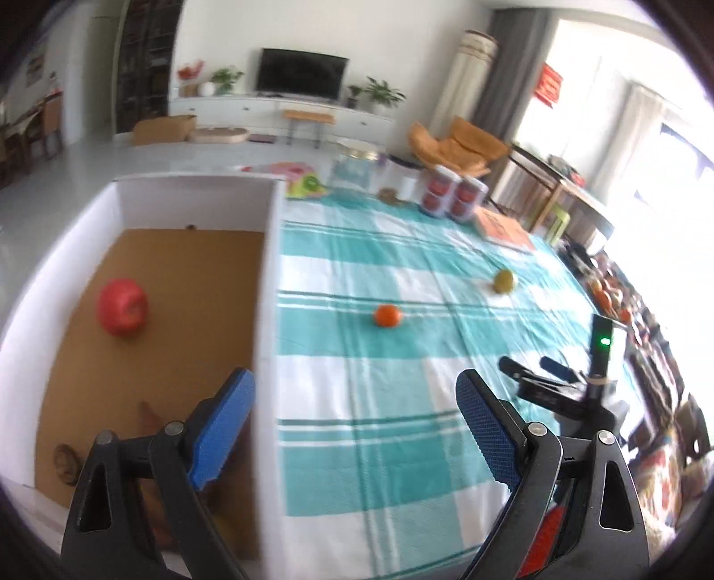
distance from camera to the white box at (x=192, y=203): 14.2 inches
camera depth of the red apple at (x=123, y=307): 8.7 inches
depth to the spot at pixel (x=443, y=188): 23.1 inches
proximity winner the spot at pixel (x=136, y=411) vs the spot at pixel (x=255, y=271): the spot at pixel (x=136, y=411)
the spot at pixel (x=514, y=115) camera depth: 72.3 inches
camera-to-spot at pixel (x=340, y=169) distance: 21.6 inches
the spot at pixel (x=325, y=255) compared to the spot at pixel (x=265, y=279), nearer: the spot at pixel (x=265, y=279)
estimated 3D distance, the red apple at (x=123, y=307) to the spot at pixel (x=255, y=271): 7.4 inches
